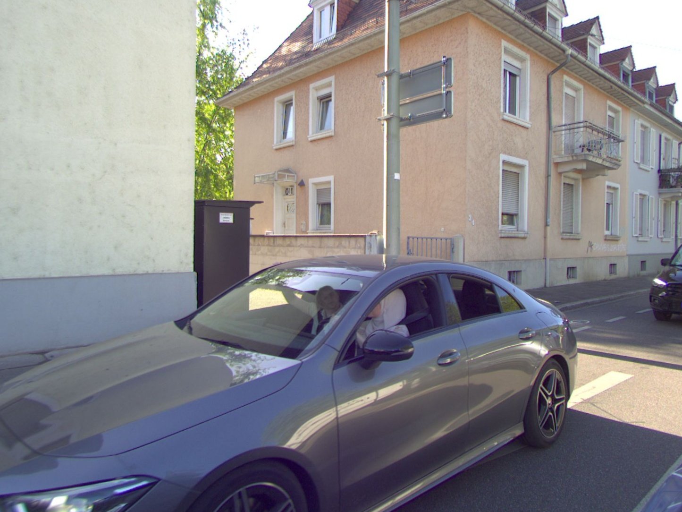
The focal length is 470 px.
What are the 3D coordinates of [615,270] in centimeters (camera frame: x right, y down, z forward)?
(1121, 57, 1999)

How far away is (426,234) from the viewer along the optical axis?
43.4 ft

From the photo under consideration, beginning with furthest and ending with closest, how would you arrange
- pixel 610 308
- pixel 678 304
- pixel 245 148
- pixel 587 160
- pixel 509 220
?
1. pixel 245 148
2. pixel 587 160
3. pixel 509 220
4. pixel 610 308
5. pixel 678 304

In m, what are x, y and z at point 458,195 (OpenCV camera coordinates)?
(3.06, -1.53, 12.51)

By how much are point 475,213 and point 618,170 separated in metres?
10.9

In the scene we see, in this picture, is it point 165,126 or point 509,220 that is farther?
point 509,220

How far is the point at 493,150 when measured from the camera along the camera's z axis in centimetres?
1316

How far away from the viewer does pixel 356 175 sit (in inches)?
596

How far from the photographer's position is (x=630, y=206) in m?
21.0

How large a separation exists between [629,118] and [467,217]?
13.1 meters

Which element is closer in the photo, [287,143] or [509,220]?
[509,220]

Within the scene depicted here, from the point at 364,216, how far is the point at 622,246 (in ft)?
40.9

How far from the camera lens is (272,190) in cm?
1862

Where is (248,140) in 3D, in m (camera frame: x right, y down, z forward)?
(-4.00, -4.74, 19.77)

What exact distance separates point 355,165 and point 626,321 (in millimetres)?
8566

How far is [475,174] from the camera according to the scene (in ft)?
41.1

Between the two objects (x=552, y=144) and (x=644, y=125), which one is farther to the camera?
(x=644, y=125)

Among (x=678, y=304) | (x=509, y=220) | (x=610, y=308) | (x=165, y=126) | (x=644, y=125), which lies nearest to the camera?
(x=165, y=126)

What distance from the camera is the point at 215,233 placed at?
7.38 meters

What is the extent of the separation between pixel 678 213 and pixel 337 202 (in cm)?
2093

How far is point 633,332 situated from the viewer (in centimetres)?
839

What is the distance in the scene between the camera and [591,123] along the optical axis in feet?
49.7

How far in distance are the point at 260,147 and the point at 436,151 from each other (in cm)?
873
